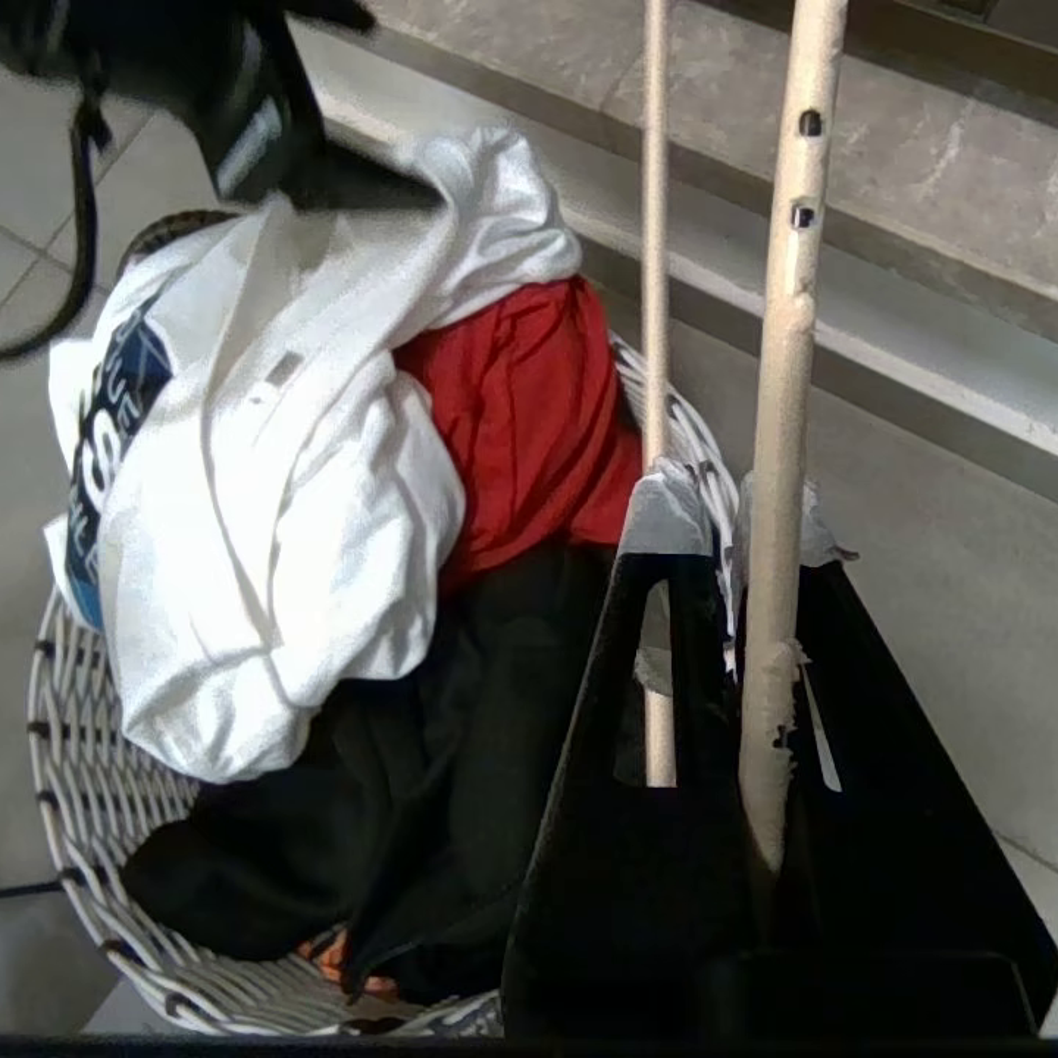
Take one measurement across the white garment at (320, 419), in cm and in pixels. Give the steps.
Real span ≈ 19.6 cm
Endpoints: (231, 222), (424, 651)
Span in pixels = sqrt((424 - 231)^2 + (651 - 222)^2) = 470 px
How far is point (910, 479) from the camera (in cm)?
74.5
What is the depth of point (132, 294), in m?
0.425
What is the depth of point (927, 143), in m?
0.511
